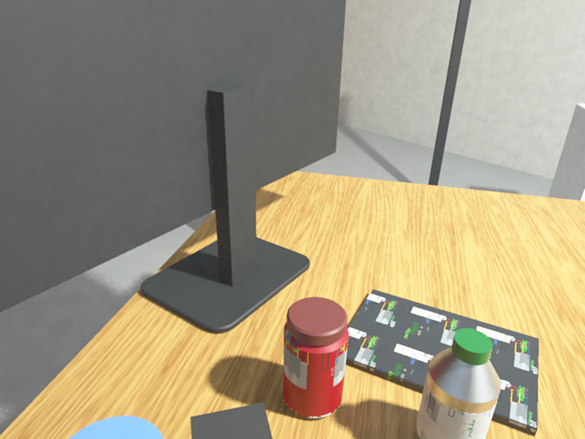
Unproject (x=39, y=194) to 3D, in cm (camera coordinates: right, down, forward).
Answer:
(-22.4, -2.2, 38.7)

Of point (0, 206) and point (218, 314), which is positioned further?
point (218, 314)

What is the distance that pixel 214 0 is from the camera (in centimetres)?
48.8

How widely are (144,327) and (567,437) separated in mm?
482

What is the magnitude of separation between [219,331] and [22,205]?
26.7 centimetres

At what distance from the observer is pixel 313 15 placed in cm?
64.9

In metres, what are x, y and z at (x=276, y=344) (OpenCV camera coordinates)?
(-0.020, 0.153, 0.533)

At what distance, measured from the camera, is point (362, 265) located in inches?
27.47

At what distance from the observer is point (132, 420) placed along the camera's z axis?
1.404 ft

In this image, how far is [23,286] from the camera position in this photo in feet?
1.304

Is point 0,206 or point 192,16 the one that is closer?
point 0,206

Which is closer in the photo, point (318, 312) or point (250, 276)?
point (318, 312)

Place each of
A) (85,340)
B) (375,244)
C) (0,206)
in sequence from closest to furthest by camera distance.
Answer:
(0,206)
(375,244)
(85,340)

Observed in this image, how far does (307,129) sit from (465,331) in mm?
445

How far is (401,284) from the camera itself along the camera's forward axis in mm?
652

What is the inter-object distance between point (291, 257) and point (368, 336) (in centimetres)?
20.4

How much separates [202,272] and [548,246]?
0.599m

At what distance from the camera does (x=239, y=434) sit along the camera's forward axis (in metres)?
0.350

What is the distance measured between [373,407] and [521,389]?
16.2cm

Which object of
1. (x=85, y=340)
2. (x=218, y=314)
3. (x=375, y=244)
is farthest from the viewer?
(x=85, y=340)

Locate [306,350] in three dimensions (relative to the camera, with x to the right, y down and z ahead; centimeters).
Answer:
(1.3, 11.9, 39.7)

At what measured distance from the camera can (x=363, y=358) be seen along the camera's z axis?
50.0cm

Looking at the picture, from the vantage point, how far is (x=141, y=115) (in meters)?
0.451
